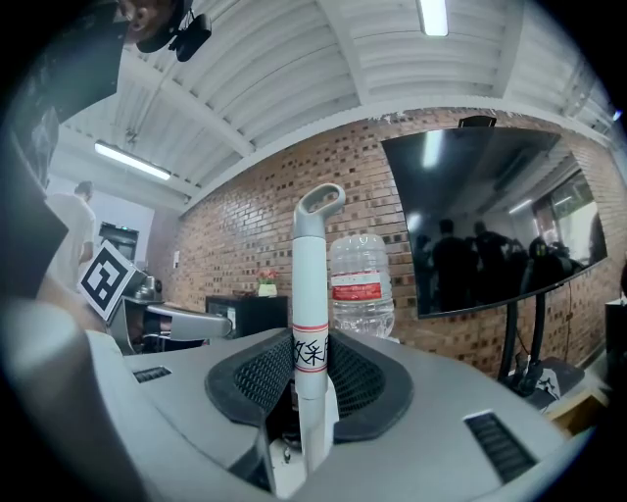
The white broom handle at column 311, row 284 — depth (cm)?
About 8.3 cm.

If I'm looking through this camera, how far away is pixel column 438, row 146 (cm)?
About 42.9 cm.

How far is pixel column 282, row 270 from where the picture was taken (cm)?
About 111.5 cm.

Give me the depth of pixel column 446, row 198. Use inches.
About 15.9 in.

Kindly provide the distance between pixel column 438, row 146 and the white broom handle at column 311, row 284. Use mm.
About 759 mm.

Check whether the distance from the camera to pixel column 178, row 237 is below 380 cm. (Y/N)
Y.

